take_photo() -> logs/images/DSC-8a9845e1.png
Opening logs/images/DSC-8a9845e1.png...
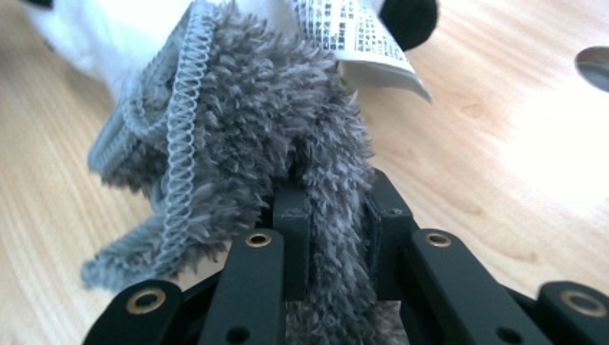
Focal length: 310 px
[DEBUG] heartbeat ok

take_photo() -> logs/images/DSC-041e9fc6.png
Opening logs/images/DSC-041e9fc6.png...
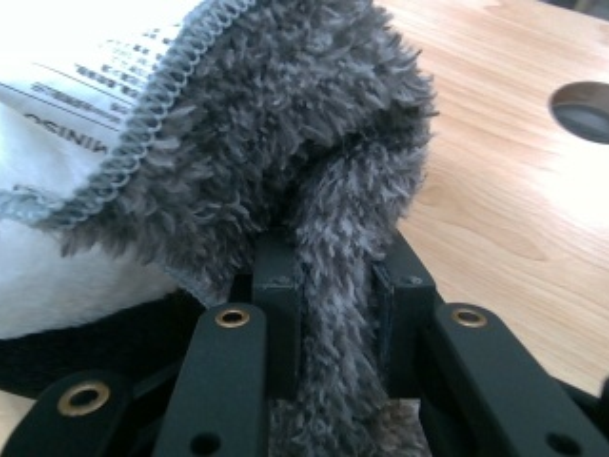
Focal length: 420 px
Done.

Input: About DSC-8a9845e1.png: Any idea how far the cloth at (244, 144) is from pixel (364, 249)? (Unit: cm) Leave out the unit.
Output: 4.3
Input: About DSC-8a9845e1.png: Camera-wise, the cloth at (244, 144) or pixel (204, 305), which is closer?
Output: pixel (204, 305)
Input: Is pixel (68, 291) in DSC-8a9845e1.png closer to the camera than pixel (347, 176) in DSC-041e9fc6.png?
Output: no
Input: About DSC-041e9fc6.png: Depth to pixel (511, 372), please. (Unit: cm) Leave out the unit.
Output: 5.9
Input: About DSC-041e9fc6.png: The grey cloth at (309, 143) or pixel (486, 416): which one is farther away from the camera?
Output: grey cloth at (309, 143)
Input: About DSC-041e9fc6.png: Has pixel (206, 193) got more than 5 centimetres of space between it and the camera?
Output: yes
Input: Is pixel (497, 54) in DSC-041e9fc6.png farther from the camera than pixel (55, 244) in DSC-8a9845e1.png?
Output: yes
